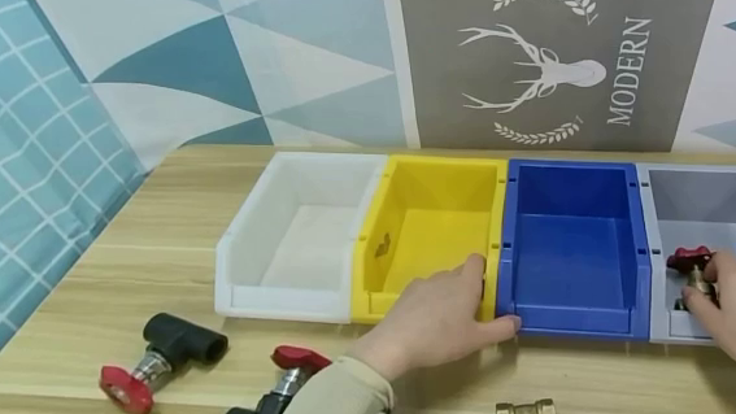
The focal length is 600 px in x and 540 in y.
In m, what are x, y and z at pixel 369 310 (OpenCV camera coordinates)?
(0.004, 0.095, 0.527)

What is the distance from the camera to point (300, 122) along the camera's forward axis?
0.745 meters

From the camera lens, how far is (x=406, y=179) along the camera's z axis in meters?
0.620

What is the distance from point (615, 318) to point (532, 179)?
175mm

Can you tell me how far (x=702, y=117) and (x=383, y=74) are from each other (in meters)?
0.358

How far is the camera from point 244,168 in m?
0.783

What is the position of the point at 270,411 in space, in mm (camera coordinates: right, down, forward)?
(-66, 162, 481)

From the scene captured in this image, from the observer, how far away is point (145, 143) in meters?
0.794

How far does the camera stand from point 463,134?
27.85 inches

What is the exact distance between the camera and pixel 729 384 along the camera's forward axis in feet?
1.485

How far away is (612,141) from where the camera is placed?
0.662 m

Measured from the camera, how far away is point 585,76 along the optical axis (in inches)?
23.35

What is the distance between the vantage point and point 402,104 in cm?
69.1

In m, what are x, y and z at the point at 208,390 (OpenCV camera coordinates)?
(-0.122, 0.161, 0.540)
